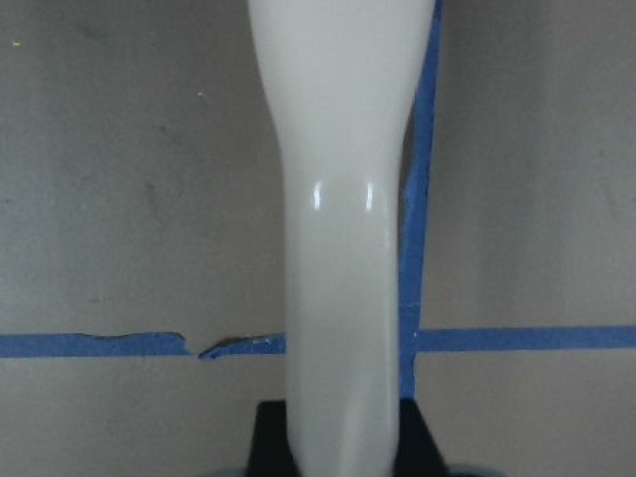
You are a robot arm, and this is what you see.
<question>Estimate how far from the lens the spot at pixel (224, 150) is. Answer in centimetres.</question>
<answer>21.7</answer>
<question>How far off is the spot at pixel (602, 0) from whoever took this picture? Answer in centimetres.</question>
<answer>20.6</answer>
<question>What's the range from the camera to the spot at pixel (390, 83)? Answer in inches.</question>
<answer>4.9</answer>
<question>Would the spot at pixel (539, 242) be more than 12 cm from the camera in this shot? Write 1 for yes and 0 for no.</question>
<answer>1</answer>
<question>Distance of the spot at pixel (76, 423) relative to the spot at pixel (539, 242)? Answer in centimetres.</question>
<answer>19.2</answer>
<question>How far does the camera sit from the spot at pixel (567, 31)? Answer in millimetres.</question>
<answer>209</answer>
